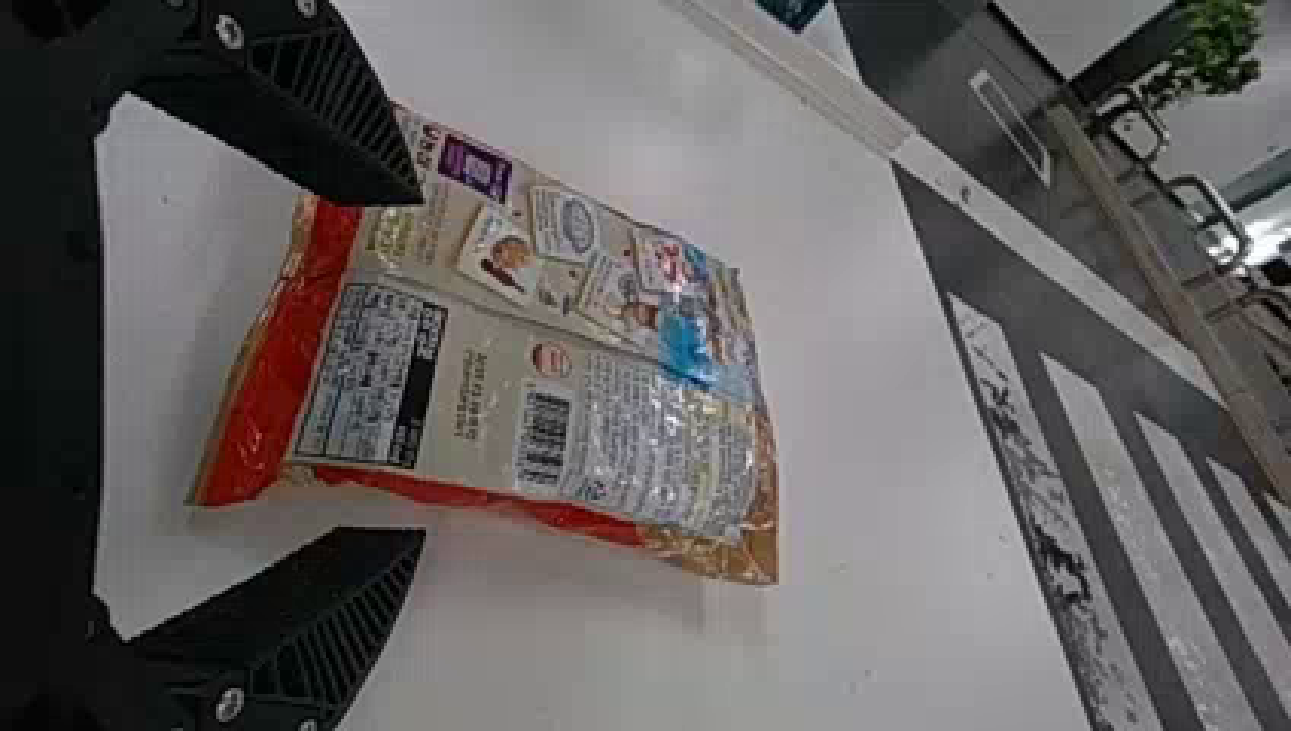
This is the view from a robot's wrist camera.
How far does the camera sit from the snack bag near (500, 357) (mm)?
235 mm
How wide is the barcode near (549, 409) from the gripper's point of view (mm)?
17 mm
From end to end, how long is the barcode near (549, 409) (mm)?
35 mm
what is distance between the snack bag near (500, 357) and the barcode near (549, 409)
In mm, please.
25 mm
